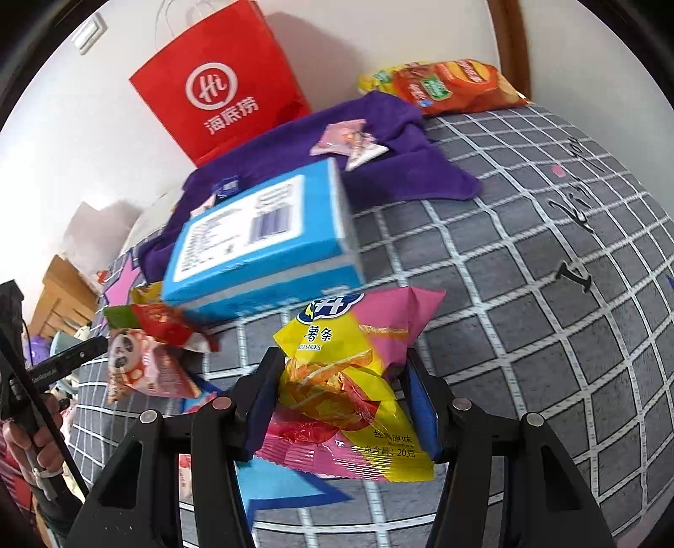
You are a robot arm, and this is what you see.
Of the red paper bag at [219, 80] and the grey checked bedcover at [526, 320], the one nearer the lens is the grey checked bedcover.
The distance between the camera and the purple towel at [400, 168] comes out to 19.4 cm.
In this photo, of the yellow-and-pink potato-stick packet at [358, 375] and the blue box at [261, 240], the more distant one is the blue box.
